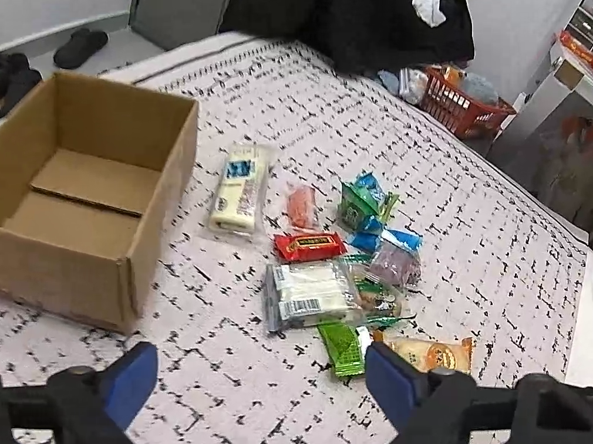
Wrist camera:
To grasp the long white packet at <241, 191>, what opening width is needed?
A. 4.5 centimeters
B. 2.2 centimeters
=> A
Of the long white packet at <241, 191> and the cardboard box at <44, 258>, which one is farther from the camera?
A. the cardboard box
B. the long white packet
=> B
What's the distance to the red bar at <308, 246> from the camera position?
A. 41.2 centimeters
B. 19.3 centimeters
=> A
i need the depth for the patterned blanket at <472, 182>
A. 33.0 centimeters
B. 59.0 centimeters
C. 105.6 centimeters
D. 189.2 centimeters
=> B
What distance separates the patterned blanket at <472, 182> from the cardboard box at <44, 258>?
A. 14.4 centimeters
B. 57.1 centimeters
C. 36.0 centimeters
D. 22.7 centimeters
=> B
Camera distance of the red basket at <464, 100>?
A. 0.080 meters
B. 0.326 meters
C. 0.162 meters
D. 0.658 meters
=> D
